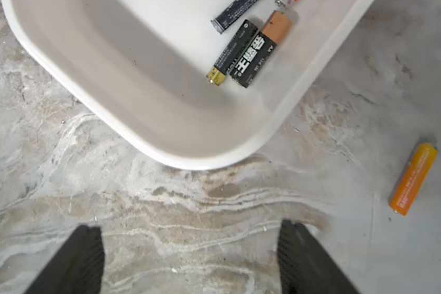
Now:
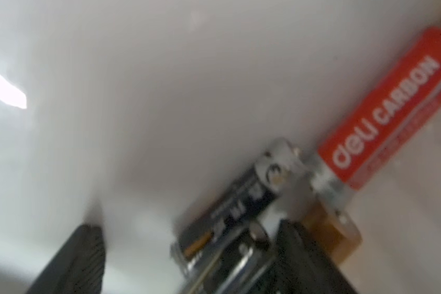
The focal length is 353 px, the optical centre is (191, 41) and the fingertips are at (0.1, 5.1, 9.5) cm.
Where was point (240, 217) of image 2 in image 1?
[244, 10]
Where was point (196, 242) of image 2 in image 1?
[225, 20]
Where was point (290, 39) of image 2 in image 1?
out of view
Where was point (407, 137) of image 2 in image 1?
out of view
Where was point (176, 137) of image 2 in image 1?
out of view
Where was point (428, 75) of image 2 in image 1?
out of view
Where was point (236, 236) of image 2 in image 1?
[243, 21]
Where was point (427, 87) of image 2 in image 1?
out of view
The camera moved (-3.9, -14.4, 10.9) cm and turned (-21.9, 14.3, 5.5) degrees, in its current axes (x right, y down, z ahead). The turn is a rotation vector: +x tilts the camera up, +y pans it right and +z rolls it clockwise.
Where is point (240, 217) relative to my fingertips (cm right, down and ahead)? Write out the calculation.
In image 1: (244, 10)
Lens distortion: small
With the camera's turn undone = (244, 10) rotated by (21.9, -14.3, -5.5) degrees = (145, -139)
Parallax in y = -139 - 217 = -356 px
Pixels from centre = -139 - 41 = -180 px
Depth = (focal length * move down - pixels from centre * move ahead) / parallax = (353 * (-14.4) - (-180) * 10.9) / (-356) = (-5083.2 - (-1962)) / (-356) = -3121.2 / (-356) = 8.8 cm
Right of the camera ≈ 1.2 cm
Down from the camera ≈ 4.1 cm
From the fingertips = (right, down, depth) - fingertips = (1.2, 4.1, 8.8) - (0.1, 5.1, 9.5) = (1.1, -1.0, -0.7) cm
Would closing now pinch that exact spot? maybe
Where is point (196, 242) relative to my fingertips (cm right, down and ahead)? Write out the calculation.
In image 1: (225, 20)
Lens distortion: small
With the camera's turn undone = (225, 20) rotated by (21.9, -14.3, -5.5) degrees = (125, -126)
Parallax in y = -126 - 242 = -368 px
Pixels from centre = -126 - 41 = -167 px
Depth = (focal length * move down - pixels from centre * move ahead) / parallax = (353 * (-14.4) - (-167) * 10.9) / (-368) = (-5083.2 - (-1820.3)) / (-368) = -3262.9 / (-368) = 8.9 cm
Right of the camera ≈ 0.1 cm
Down from the camera ≈ 4.7 cm
From the fingertips = (right, down, depth) - fingertips = (0.1, 4.7, 8.9) - (0.1, 5.1, 9.5) = (0.0, -0.4, -0.6) cm
Would closing now pinch that exact spot? yes
